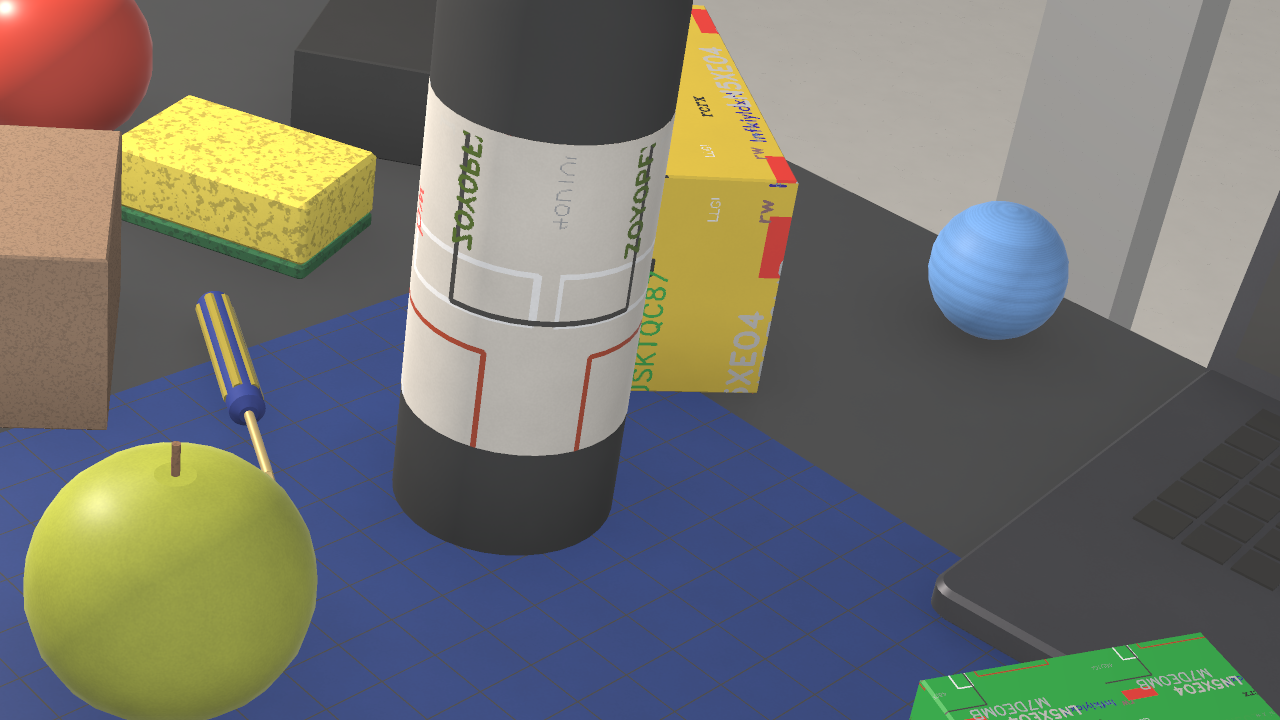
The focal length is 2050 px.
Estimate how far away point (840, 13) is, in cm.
372.1
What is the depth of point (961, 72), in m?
3.560
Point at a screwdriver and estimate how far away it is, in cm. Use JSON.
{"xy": [233, 367], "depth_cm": 72.4}
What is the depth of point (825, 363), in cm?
81.4
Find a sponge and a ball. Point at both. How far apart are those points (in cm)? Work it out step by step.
Sponge: pixel (245, 186), depth ≈ 80.3 cm
Ball: pixel (998, 270), depth ≈ 81.3 cm
Offset across the image ≈ 29.8 cm
Depth offset = 81.3 - 80.3 = 1.0 cm
Straight-line distance = sqrt(offset across the image^2 + depth offset^2) = sqrt(29.8^2 + 1.0^2) = 29.8 cm
